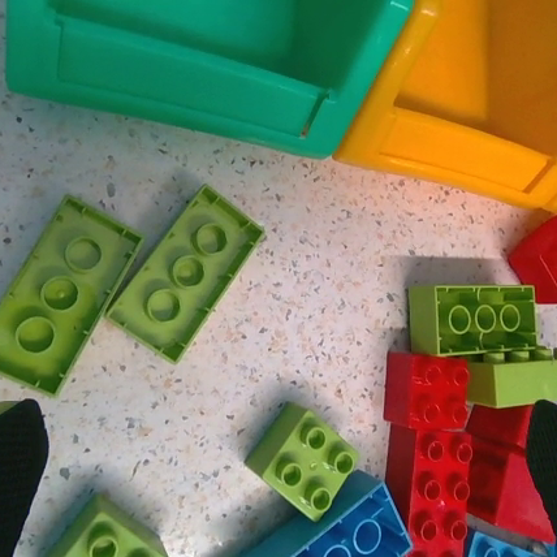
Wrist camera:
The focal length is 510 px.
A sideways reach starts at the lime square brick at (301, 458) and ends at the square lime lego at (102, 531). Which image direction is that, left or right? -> left
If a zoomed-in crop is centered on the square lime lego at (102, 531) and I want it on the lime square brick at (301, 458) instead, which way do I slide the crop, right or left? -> right
